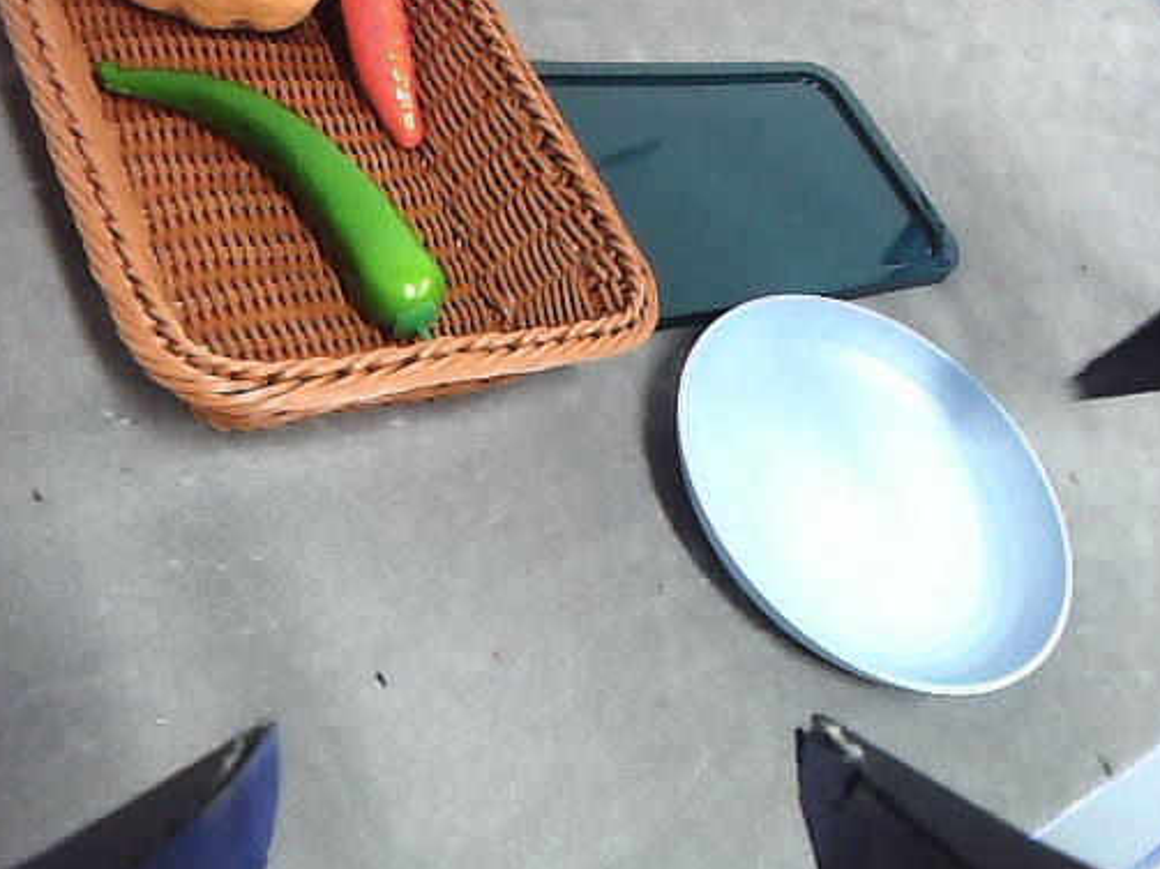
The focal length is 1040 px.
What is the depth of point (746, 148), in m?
0.57
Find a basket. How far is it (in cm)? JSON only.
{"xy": [231, 310], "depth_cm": 38.2}
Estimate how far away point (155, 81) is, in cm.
40.2
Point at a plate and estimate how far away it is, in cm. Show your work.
Location: (872, 496)
Edge pixels: (706, 331), (1038, 663)
Size in pixels = √((1038 - 706)² + (663 - 331)²) = 470 px
True size ≈ 19.9 cm
Depth = focal length · true size / size in pixels = 1040 · 19.9 / 470 = 44.0 cm
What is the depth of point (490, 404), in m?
0.42
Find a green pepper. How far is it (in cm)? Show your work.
Location: (390, 275)
Edge pixels: (166, 70), (440, 306)
Size in pixels = √((440 - 166)² + (306 - 70)²) = 362 px
True size ≈ 14.4 cm
Depth = focal length · true size / size in pixels = 1040 · 14.4 / 362 = 41.4 cm
